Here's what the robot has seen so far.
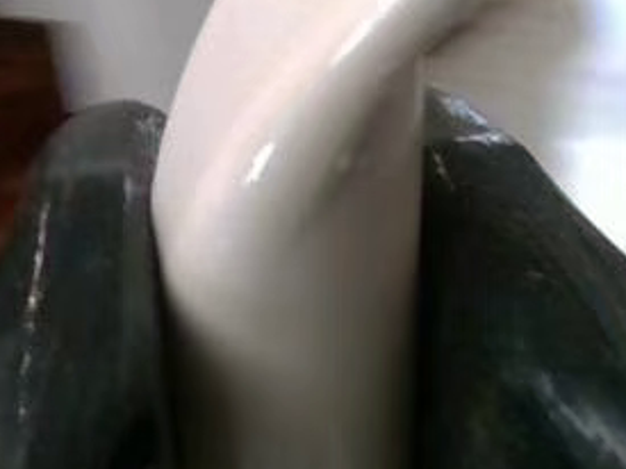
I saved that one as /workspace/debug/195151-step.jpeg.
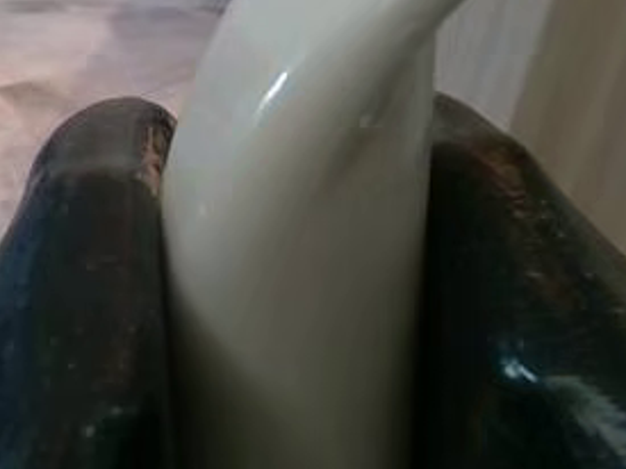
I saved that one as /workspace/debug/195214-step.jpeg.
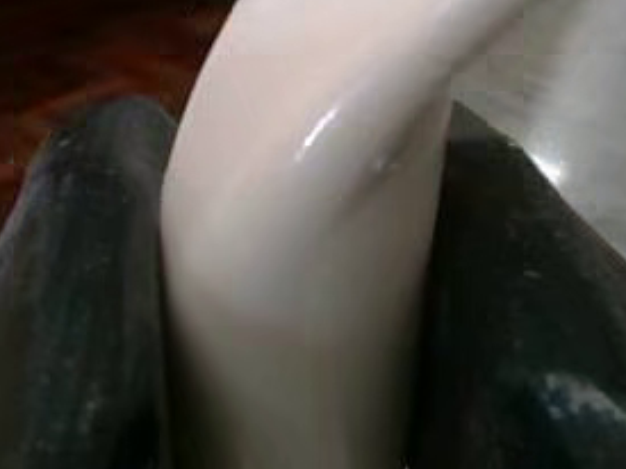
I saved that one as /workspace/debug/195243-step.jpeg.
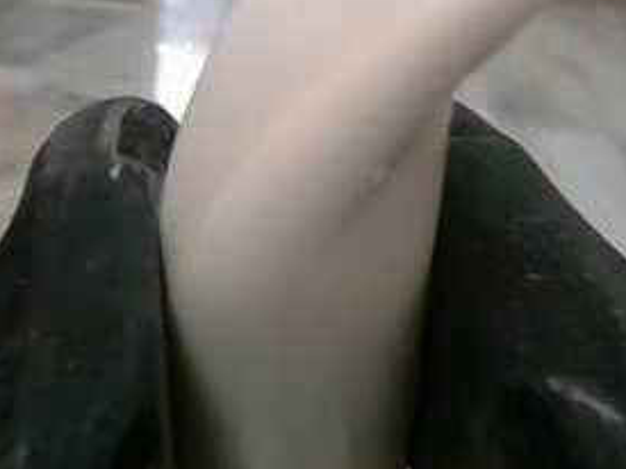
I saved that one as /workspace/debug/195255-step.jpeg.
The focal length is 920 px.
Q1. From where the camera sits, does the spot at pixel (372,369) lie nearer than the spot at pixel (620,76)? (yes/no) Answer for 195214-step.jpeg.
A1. yes

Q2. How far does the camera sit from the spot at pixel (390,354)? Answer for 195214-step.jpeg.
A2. about 7.0 cm

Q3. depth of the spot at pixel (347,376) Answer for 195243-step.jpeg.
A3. about 6.7 cm

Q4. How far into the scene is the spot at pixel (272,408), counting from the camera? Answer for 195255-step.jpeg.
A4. about 6.9 cm

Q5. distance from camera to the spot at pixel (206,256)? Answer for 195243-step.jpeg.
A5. about 6.2 cm

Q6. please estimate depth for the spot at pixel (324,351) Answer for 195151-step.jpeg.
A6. about 6.5 cm

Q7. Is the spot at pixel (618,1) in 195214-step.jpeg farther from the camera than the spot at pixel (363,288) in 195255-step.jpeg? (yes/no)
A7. yes

